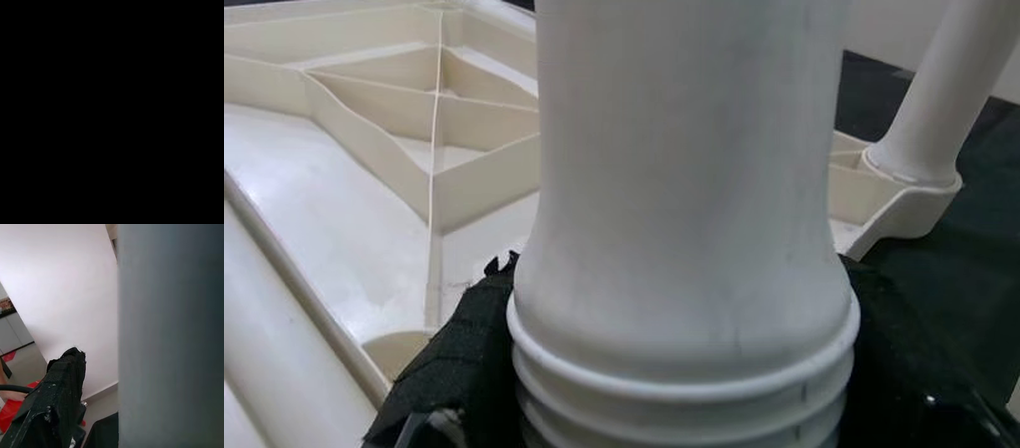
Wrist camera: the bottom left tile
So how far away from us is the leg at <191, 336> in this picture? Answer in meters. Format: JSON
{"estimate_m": 0.050}

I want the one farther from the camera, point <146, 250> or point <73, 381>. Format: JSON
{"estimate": "point <73, 381>"}

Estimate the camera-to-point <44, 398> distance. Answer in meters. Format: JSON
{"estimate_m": 0.067}

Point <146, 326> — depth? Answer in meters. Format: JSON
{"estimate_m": 0.053}

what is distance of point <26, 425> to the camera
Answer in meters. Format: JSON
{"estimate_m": 0.060}

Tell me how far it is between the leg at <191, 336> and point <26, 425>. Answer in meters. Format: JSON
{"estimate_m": 0.056}

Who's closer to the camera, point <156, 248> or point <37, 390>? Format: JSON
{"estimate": "point <156, 248>"}

